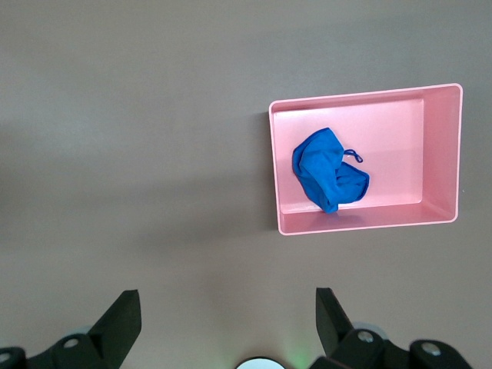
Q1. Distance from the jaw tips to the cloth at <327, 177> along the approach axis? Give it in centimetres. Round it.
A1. Ignoring sideways offset, the cloth at <327, 177> is ahead of the fingertips along the approach axis by 39 cm.

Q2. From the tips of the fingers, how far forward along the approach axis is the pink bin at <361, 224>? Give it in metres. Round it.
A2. In the gripper's forward direction, the gap from the tips to the pink bin at <361, 224> measures 0.38 m.

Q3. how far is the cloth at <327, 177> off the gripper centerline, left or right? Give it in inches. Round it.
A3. To be in line with the cloth at <327, 177>, the fingertips should slide 6 in right.

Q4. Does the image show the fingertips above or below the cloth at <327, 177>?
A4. The fingertips appear below the cloth at <327, 177> in the image.

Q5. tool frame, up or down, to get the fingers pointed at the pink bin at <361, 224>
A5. In the gripper's own frame, pointing straight at the pink bin at <361, 224> requires the gripper to move down.

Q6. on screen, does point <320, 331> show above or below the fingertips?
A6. In the camera image, point <320, 331> is below the fingertips.

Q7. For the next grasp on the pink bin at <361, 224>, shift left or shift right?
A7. Horizontally, the pink bin at <361, 224> is offset from the gripper to the right.

